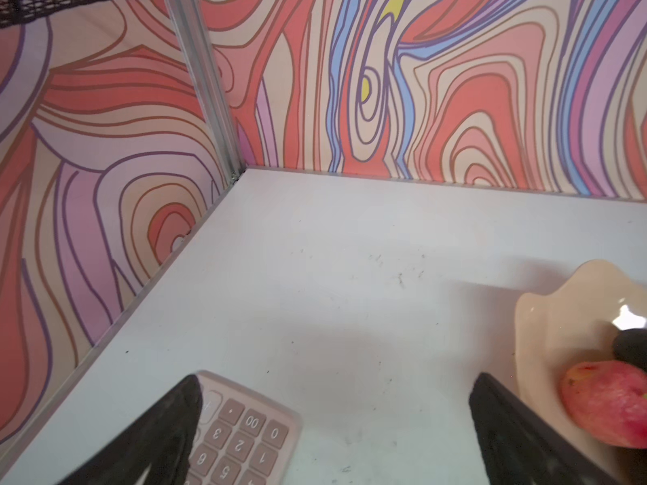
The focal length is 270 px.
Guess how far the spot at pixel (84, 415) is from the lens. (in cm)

26 centimetres

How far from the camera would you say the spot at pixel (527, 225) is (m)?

0.39 metres

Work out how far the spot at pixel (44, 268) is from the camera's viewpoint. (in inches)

12 inches

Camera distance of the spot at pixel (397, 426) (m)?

0.23 metres

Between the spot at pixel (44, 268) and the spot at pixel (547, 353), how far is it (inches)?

20 inches

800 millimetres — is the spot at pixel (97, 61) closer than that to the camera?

yes

